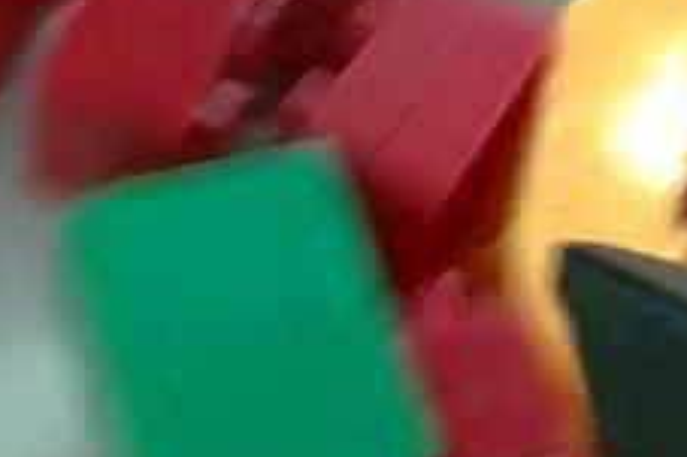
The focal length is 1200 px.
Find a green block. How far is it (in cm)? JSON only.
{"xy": [258, 388], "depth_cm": 12.3}
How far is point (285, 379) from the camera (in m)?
0.124
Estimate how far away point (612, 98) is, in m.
0.157
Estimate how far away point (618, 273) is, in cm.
9.4
